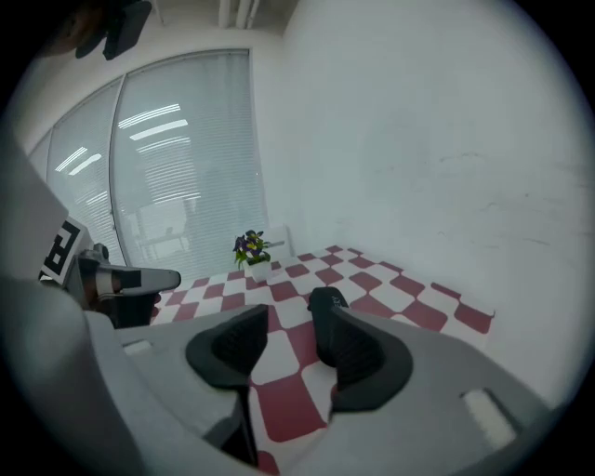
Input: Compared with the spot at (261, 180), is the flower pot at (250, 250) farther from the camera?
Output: No.
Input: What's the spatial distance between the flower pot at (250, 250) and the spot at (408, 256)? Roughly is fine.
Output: Around 457 mm.
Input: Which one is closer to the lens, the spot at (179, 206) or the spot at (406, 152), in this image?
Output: The spot at (406, 152).
